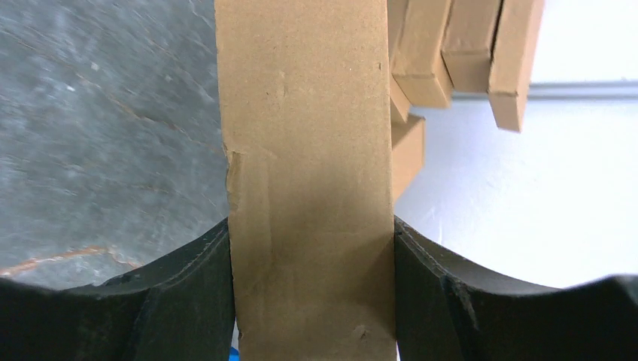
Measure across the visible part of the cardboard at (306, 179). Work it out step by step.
True span ≈ 5.6 cm
Endpoints: (227, 182), (390, 177)
Span in the image = sqrt((390 - 227)^2 + (182 - 177)^2) = 163 px
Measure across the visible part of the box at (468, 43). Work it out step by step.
True span ≈ 5.3 cm
Endpoints: (445, 40), (492, 47)
Span in the image = sqrt((492 - 445)^2 + (47 - 40)^2) = 48 px
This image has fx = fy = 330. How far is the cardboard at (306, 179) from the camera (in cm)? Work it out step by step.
Distance from the camera = focal length * true span / span in the image = 330 * 5.6 / 163 = 11.3 cm
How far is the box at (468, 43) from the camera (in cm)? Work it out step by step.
Distance from the camera = focal length * true span / span in the image = 330 * 5.3 / 48 = 36.4 cm
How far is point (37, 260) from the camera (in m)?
0.23
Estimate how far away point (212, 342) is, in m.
0.10
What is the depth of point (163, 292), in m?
0.07
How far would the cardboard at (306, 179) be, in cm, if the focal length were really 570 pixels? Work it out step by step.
Distance from the camera = focal length * true span / span in the image = 570 * 5.6 / 163 = 19.6 cm
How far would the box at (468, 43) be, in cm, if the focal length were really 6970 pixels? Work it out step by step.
Distance from the camera = focal length * true span / span in the image = 6970 * 5.3 / 48 = 769.6 cm
